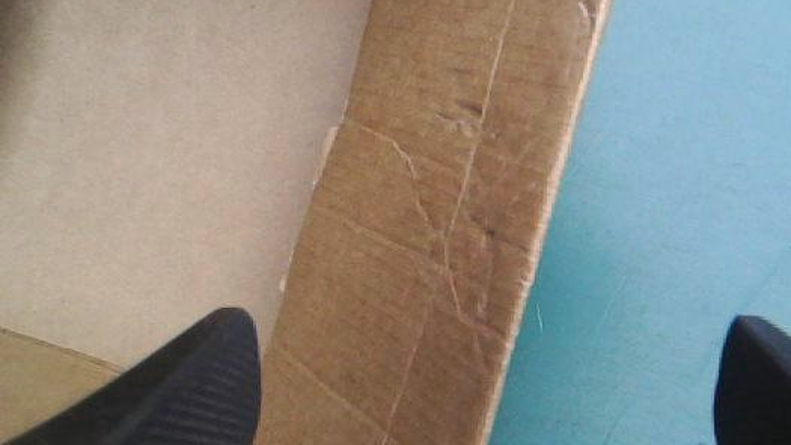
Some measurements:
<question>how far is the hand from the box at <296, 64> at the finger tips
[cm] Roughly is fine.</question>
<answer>~20 cm</answer>
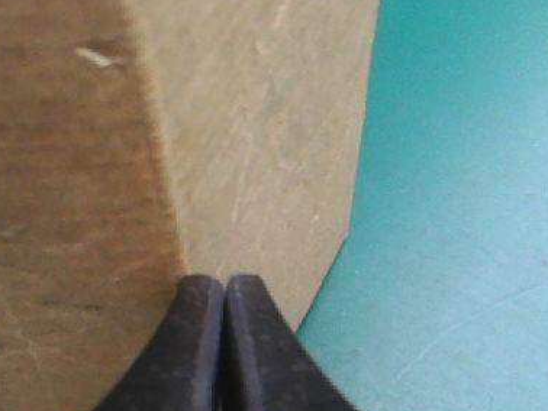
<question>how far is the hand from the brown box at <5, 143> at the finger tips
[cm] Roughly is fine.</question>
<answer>~5 cm</answer>
